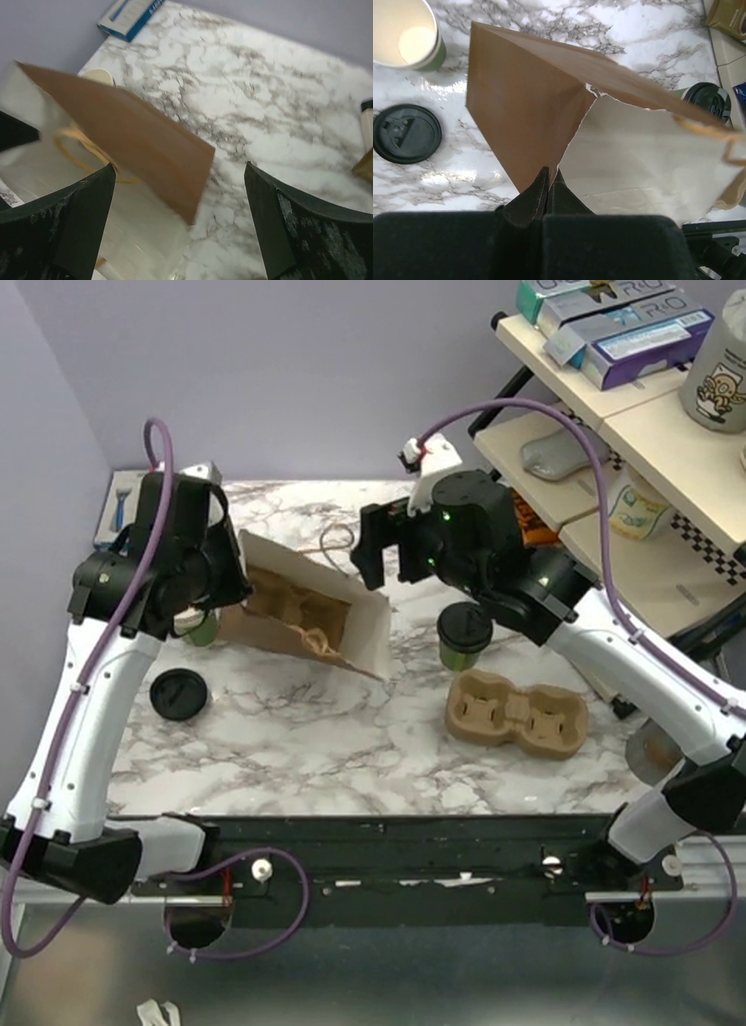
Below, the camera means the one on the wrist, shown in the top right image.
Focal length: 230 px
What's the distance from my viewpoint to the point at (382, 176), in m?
That's 0.367 m.
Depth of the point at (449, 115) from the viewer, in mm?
It's about 382 mm away.
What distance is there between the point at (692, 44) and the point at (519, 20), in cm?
Roughly 37.5 cm in a straight line.
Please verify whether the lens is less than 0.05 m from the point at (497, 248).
Yes.
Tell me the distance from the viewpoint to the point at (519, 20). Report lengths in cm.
It's roughly 39.1 cm from the lens.
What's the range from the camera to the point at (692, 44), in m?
Somewhere near 0.495 m.
